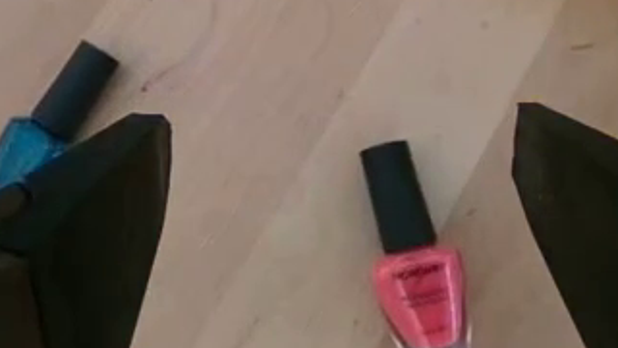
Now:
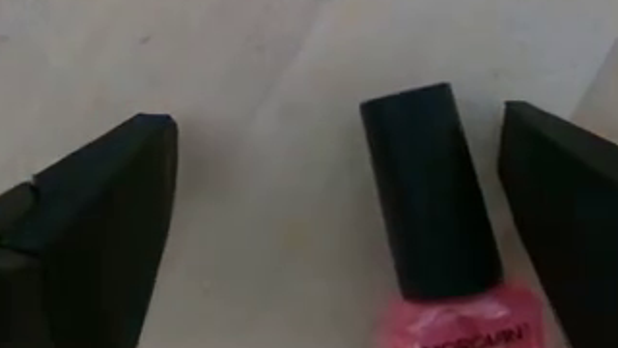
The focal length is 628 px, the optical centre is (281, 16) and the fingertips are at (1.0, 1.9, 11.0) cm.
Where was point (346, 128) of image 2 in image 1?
[353, 170]
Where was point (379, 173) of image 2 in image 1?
[371, 192]
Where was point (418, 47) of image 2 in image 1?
[391, 123]
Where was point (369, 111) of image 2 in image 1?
[364, 156]
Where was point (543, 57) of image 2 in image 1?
[461, 127]
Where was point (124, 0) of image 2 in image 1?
[229, 101]
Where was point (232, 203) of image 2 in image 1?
[291, 218]
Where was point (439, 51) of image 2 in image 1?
[403, 125]
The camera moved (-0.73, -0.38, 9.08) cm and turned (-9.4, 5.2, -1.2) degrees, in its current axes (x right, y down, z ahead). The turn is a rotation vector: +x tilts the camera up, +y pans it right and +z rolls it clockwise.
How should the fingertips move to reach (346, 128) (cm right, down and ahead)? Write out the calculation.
In image 1: (353, 170)
Lens distortion: small
With the camera's turn undone = (353, 170) rotated by (9.4, -5.2, 1.2) degrees = (292, 64)
Parallax in y = 64 − 128 = -64 px
Pixels from centre = 64 − 16 = 48 px
Depth = (focal length × move down − pixels from centre × move ahead) ÷ parallax = (628 × (-0.38) − 48 × 9.08) ÷ (-64) = (-238.64 − 435.84) ÷ (-64) = -674.48 ÷ (-64) = 10.5 cm
Right of the camera = (x − centre x) × depth ÷ focal length = (346 − 281) × 10.5 ÷ 628 = 1.1 cm
Down from the camera = (y − centre y) × depth ÷ focal length = (128 − 16) × 10.5 ÷ 628 = 1.9 cm
From the fingertips = (right, down, depth) − fingertips = (1.1, 1.9, 10.5) − (1.0, 1.9, 11.0) = (0.1, 0.0, -0.5) cm
Between the fingers? yes
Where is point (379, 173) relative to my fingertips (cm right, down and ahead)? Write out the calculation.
In image 1: (371, 192)
Lens distortion: small
With the camera's turn undone = (371, 192) rotated by (9.4, -5.2, 1.2) degrees = (309, 85)
Parallax in y = 85 − 173 = -88 px
Pixels from centre = 85 − 16 = 69 px
Depth = (focal length × move down − pixels from centre × move ahead) ÷ parallax = (628 × (-0.38) − 69 × 9.08) ÷ (-88) = (-238.64 − 626.52) ÷ (-88) = -865.16 ÷ (-88) = 9.8 cm
Right of the camera = (x − centre x) × depth ÷ focal length = (379 − 281) × 9.8 ÷ 628 = 1.5 cm
Down from the camera = (y − centre y) × depth ÷ focal length = (173 − 16) × 9.8 ÷ 628 = 2.5 cm
From the fingertips = (right, down, depth) − fingertips = (1.5, 2.5, 9.8) − (1.0, 1.9, 11.0) = (0.5, 0.6, -1.2) cm
Between the fingers? yes
